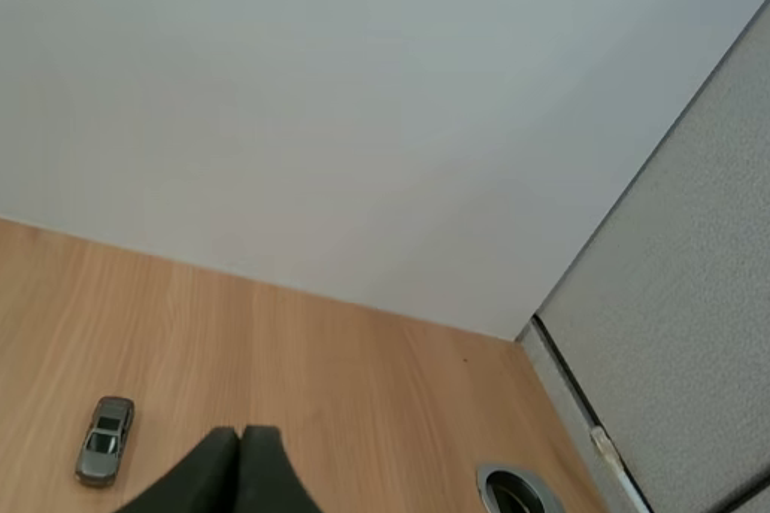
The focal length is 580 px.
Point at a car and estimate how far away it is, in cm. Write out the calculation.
Position in the image: (102, 449)
Endpoints: (92, 485), (116, 397)
Size in pixels = √((116 − 92)² + (485 − 397)²) = 91 px
Real size ≈ 6.4 cm
Distance = focal length × real size / size in pixels = 580 × 6.4 / 91 = 40.8 cm
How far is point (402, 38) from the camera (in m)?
0.471
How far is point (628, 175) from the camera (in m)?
0.572
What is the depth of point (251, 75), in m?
0.480
